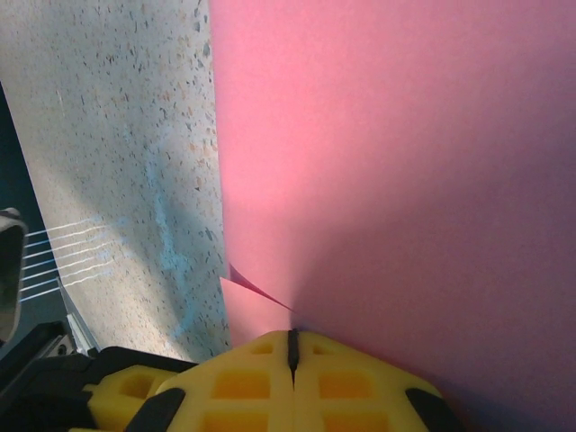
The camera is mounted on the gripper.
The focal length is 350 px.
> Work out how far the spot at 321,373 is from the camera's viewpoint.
Somewhere near 6.8 cm.
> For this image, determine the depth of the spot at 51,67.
About 23.2 cm from the camera.
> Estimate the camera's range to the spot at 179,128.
11.8 cm from the camera.
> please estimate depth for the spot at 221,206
11.1 cm.
